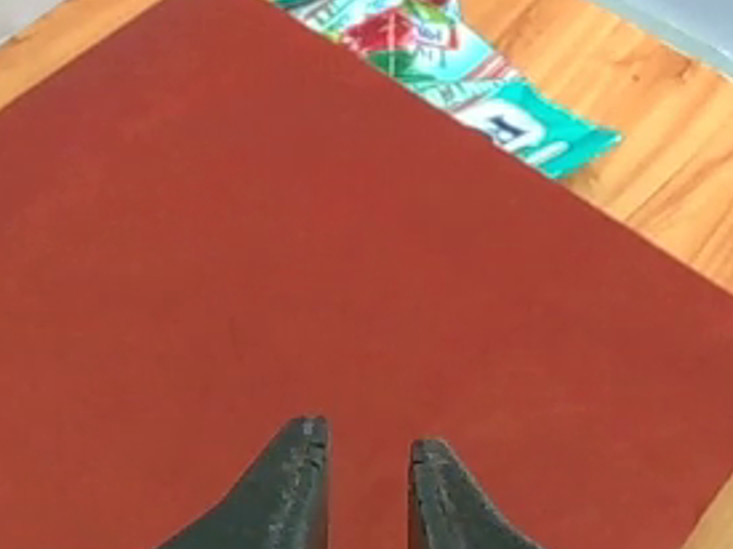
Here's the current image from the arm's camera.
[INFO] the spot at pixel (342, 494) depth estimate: 27 cm.
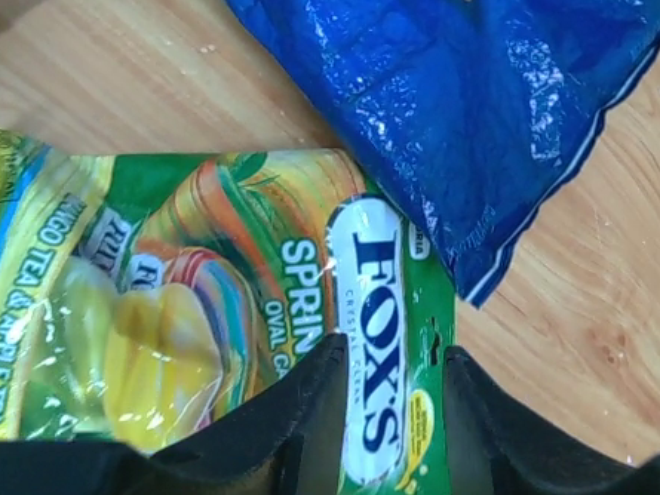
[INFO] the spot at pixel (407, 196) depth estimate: 19 cm.
